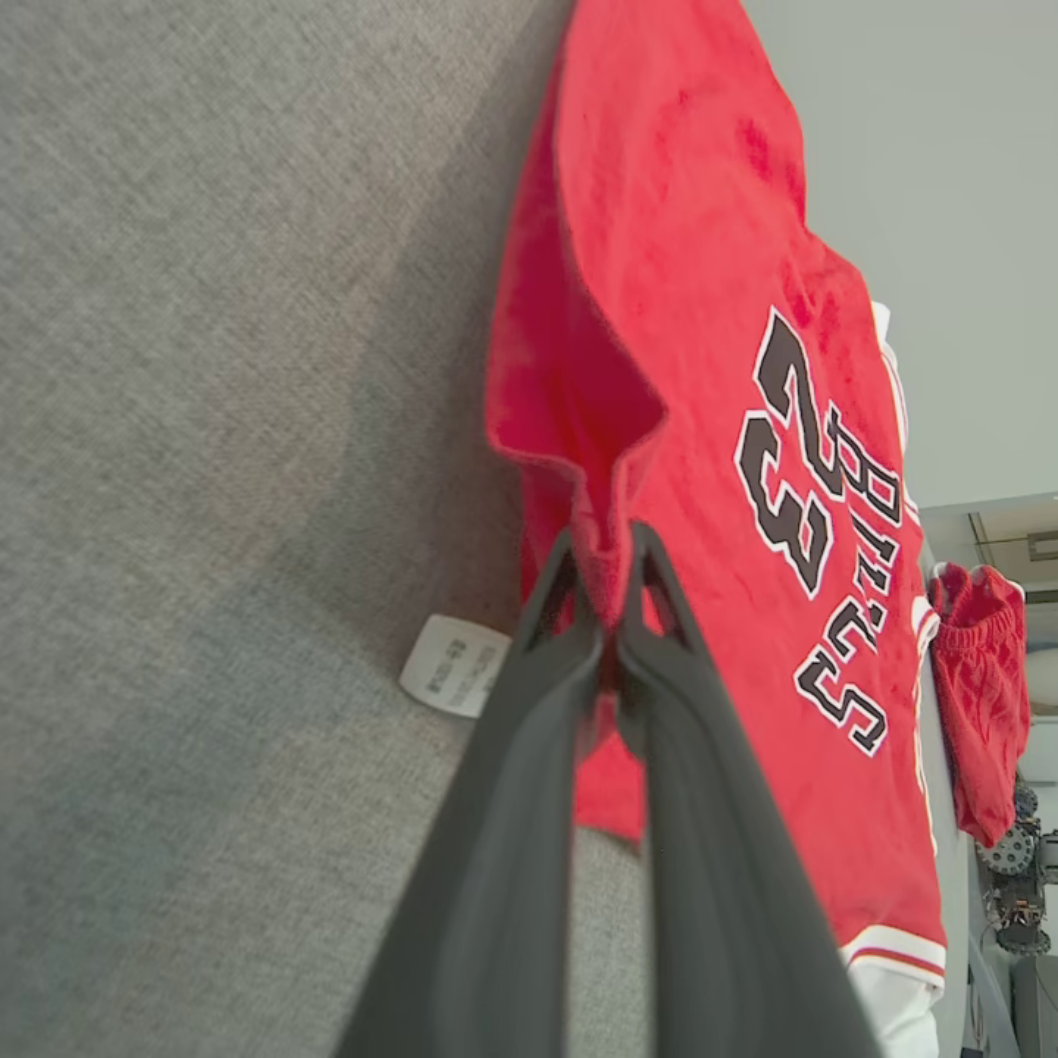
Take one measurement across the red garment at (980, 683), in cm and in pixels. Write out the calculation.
Actual size ≈ 19.0 cm
Opposite edges: (974, 572), (990, 844)
Size in pixels = √((990 - 974)² + (844 - 572)²) = 272 px
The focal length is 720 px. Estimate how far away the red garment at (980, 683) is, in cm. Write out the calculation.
Distance from the camera = focal length · actual size / size in pixels = 720 · 19.0 / 272 = 50.3 cm
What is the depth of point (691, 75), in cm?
23.1
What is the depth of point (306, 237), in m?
0.119
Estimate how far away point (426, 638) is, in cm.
13.7
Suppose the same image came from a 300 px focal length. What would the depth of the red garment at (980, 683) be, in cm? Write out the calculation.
Distance from the camera = focal length · actual size / size in pixels = 300 · 19.0 / 272 = 21.0 cm
